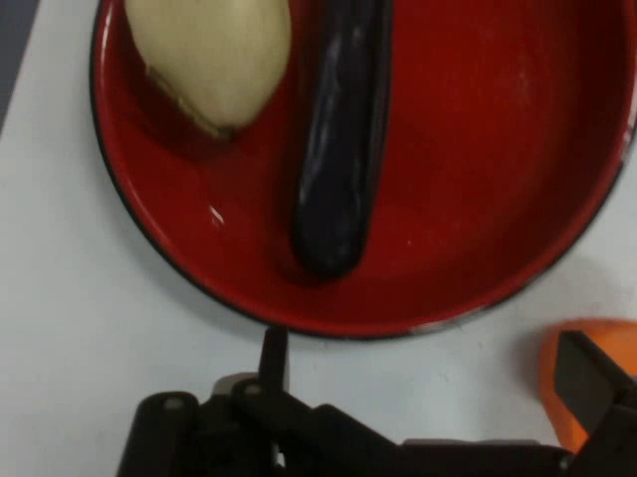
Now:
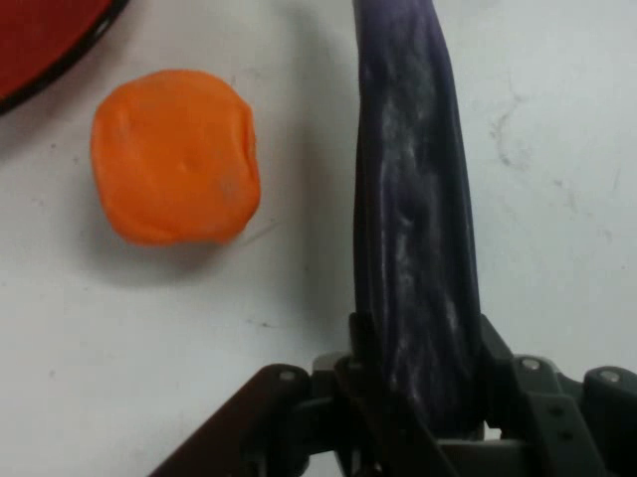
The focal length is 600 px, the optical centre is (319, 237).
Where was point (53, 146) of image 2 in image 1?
[478, 326]
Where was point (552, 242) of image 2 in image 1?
out of view
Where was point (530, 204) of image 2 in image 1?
out of view
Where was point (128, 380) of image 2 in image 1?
out of view
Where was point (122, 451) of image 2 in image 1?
out of view
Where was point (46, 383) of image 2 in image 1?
out of view
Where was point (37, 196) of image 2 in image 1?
[460, 367]
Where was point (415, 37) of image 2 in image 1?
out of view
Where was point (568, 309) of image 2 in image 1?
out of view
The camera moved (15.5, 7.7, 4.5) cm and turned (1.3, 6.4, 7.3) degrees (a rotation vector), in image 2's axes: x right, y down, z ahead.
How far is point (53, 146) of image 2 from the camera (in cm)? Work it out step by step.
In image 1: (478, 326)
Lens distortion: small
Without the rotation = (478, 326) rotated by (-1.3, -6.4, -7.3) degrees = (419, 321)
Parallax in x = 419 - 53 = 366 px
Pixels from centre = 419 - 319 = 100 px
Depth = (focal length * move right - pixels from centre * move ahead) / parallax = (600 * 15.5 - 100 * 4.5) / 366 = (9300 - 450) / 366 = 8850 / 366 = 24.2 cm
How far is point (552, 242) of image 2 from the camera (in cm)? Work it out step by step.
In image 1: out of view, so can't triangulate
Depth by eye ~ 25.1 cm
